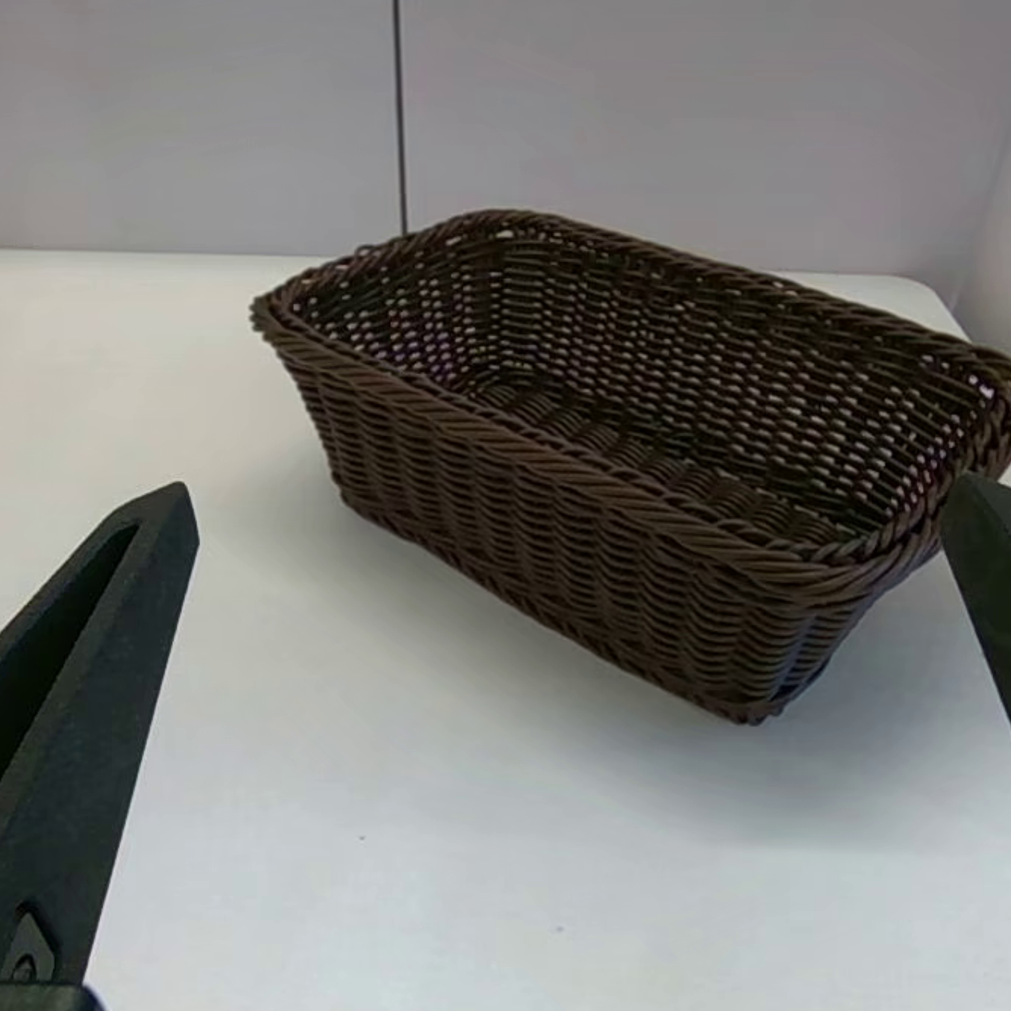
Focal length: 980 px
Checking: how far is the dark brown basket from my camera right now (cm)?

The dark brown basket sits about 48.6 cm away.

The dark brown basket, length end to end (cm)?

Around 27.1 cm long.

